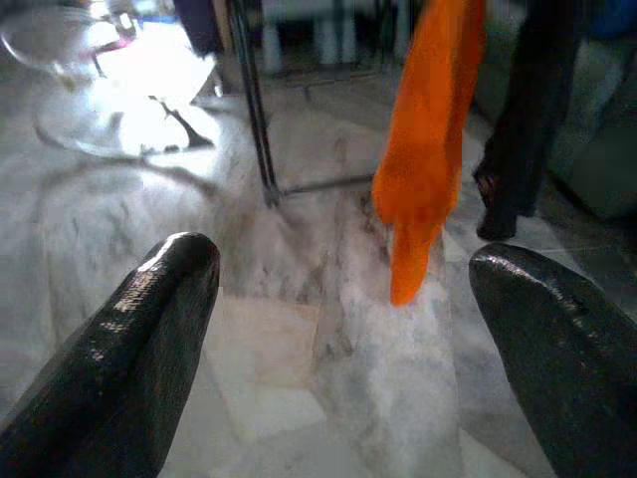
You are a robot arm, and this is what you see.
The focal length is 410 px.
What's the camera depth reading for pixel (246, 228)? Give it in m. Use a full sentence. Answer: The depth of pixel (246, 228) is 1.142m.
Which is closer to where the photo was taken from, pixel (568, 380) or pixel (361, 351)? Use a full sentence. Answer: Comparing pixel (568, 380) and pixel (361, 351), the smaller distance from the camera belongs to pixel (568, 380).
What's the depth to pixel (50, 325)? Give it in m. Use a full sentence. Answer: The scene depth at pixel (50, 325) is 0.945m.
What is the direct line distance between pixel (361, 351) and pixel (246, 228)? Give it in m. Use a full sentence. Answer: Pixel (361, 351) and pixel (246, 228) are 0.480m apart.
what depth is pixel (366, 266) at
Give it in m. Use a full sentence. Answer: The scene depth at pixel (366, 266) is 1.042m.
